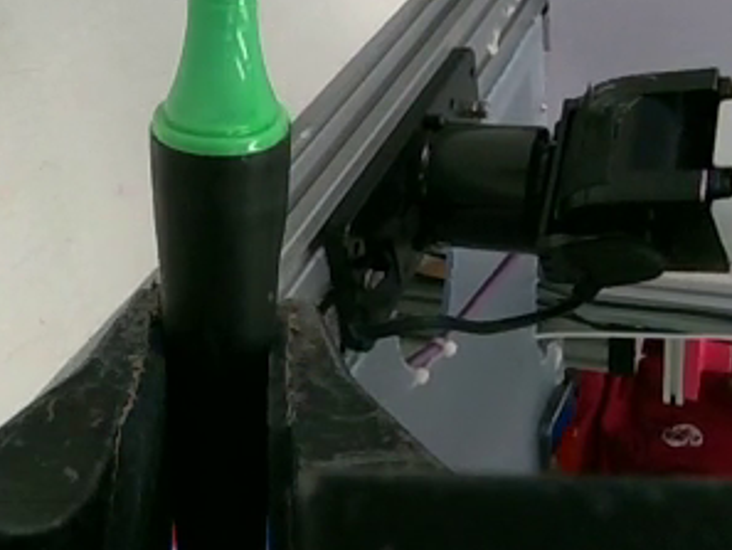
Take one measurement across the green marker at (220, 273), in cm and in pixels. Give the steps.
Real size ≈ 1.4 cm
Endpoints: (158, 273), (277, 273)
Apparent size = 277 − 158 = 119 px
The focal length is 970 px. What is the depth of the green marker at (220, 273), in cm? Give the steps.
Depth = focal length × real size ÷ apparent size = 970 × 1.4 ÷ 119 = 11.4 cm
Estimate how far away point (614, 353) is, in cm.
110.8
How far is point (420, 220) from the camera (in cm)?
47.1
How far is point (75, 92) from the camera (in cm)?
25.4
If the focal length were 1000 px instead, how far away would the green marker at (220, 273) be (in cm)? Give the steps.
Depth = focal length × real size ÷ apparent size = 1000 × 1.4 ÷ 119 = 11.8 cm
